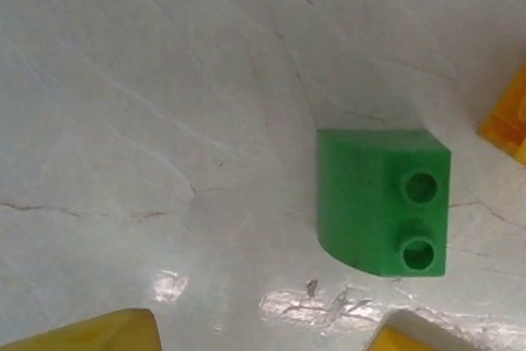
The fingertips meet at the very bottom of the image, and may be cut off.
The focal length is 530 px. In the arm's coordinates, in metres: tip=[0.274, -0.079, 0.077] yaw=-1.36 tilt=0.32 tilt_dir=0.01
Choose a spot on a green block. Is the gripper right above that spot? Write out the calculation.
Green block: at (384, 178)
Spot straight below the gripper: (336, 250)
Offset right in the image ≈ 0.012 m
Offset up in the image ≈ 0.021 m
Image right, in the arm's axes = (cos(yaw), sin(yaw)) = (cos(-1.36), sin(-1.36)) = (0.209, -0.978)
Image up, in the arm's axes = (-sin(yaw), cos(yaw)) = (0.978, 0.209)
Move = offset right × image right + offset up × image up = 0.012 × (0.209, -0.978) + 0.021 × (0.978, 0.209) = (0.023, -0.007) m
New position = tip + move = (0.274, -0.079) + (0.023, -0.007) = (0.297, -0.086) m
Distance to move = √(0.023² + (-0.007)²) = 0.024 m
Lined up (within 0.02 m)? 0.024 ≥ 0.02, so no
